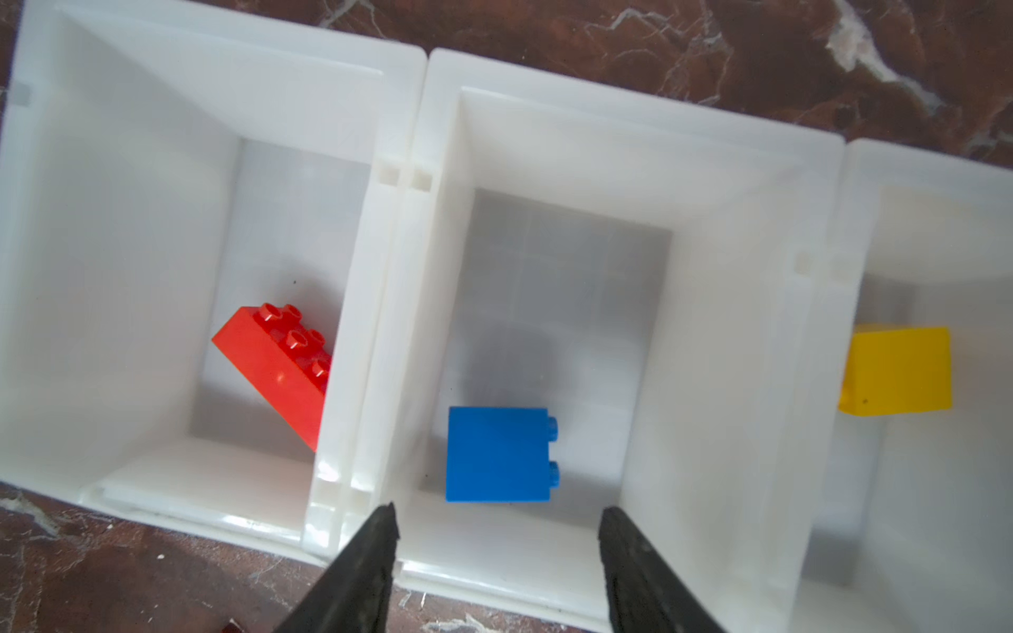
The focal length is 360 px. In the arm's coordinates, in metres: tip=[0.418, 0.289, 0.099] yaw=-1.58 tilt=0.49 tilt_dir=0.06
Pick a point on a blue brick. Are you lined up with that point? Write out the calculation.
Blue brick: pixel (496, 455)
Where the gripper would land: (495, 452)
Offset right in the picture ≈ 0.001 m
Offset up in the picture ≈ -0.001 m
Picture right, in the arm's axes = (cos(yaw), sin(yaw)) = (cos(-1.58), sin(-1.58)) = (-0.009, -1.000)
Picture up, in the arm's axes = (-sin(yaw), cos(yaw)) = (1.000, -0.009)
Move = offset right × picture right + offset up × picture up = 0.001 × (-0.009, -1.000) + (-0.001) × (1.000, -0.009) = (-0.001, -0.001) m
Target = tip + move = (0.418, 0.289) + (-0.001, -0.001) = (0.417, 0.288) m
Length of the move = √((-0.001)² + (-0.001)²) = 0.001 m
Lined up (within 0.02 m)? 0.001 < 0.02, so yes
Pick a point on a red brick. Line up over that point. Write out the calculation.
Red brick: pixel (277, 367)
Where the gripper would land: (495, 452)
Offset right in the picture ≈ -0.091 m
Offset up in the picture ≈ 0.032 m
Picture right, in the arm's axes = (cos(yaw), sin(yaw)) = (cos(-1.58), sin(-1.58)) = (-0.009, -1.000)
Picture up, in the arm's axes = (-sin(yaw), cos(yaw)) = (1.000, -0.009)
Move = offset right × picture right + offset up × picture up = -0.091 × (-0.009, -1.000) + 0.032 × (1.000, -0.009) = (0.033, 0.091) m
Target = tip + move = (0.418, 0.289) + (0.033, 0.091) = (0.451, 0.380) m
Length of the move = √(0.033² + 0.091²) = 0.097 m
Already lined up (within 0.02 m)? 0.097 ≥ 0.02, so no
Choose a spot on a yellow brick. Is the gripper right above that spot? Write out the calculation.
Yellow brick: pixel (898, 370)
Where the gripper would land: (495, 452)
Offset right in the picture ≈ 0.163 m
Offset up in the picture ≈ 0.030 m
Picture right, in the arm's axes = (cos(yaw), sin(yaw)) = (cos(-1.58), sin(-1.58)) = (-0.009, -1.000)
Picture up, in the arm's axes = (-sin(yaw), cos(yaw)) = (1.000, -0.009)
Move = offset right × picture right + offset up × picture up = 0.163 × (-0.009, -1.000) + 0.030 × (1.000, -0.009) = (0.029, -0.163) m
Target = tip + move = (0.418, 0.289) + (0.029, -0.163) = (0.447, 0.126) m
Length of the move = √(0.029² + (-0.163)²) = 0.166 m
Lined up (within 0.02 m)? 0.166 ≥ 0.02, so no
